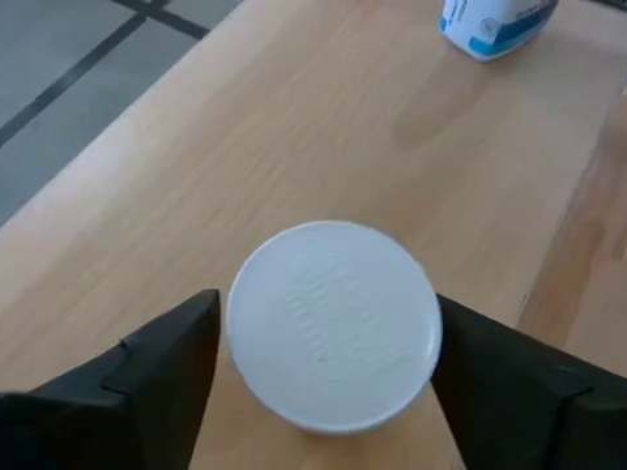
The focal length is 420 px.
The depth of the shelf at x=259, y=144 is 18.6 cm.
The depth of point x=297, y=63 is 21.1 cm.
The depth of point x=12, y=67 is 161.4 cm.
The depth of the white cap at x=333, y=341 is 8.5 cm.
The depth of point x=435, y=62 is 21.0 cm.
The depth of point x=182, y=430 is 7.6 cm.
